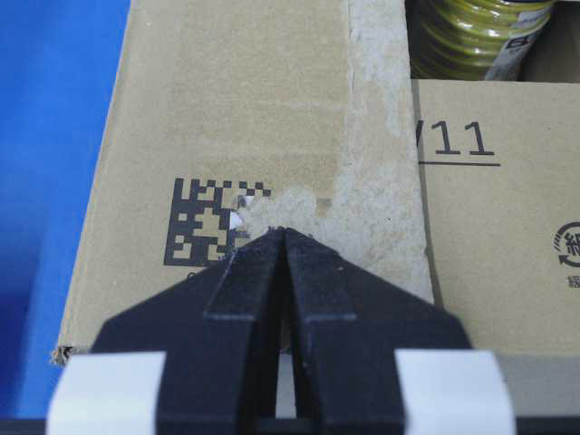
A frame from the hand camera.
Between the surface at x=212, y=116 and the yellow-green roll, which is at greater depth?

yellow-green roll

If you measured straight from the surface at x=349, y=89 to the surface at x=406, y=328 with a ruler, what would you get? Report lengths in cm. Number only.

9.8

